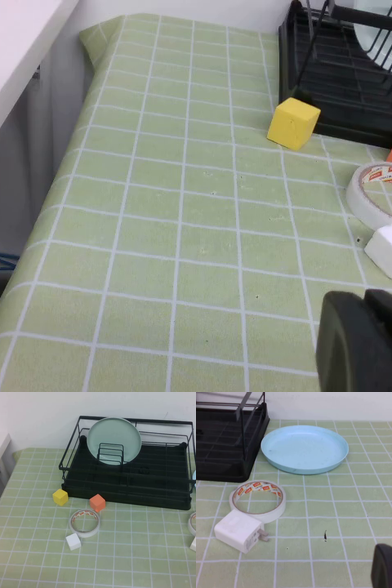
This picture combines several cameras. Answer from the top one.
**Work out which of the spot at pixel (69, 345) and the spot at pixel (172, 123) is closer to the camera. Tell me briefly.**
Closer: the spot at pixel (69, 345)

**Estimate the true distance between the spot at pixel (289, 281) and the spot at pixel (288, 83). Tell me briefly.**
Best guess: 0.291 meters.

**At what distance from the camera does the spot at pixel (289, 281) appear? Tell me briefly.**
Looks like 0.382 meters.

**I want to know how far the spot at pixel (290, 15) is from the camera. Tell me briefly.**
About 0.766 meters.

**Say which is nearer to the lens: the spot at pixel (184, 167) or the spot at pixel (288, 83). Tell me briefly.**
The spot at pixel (184, 167), I think.

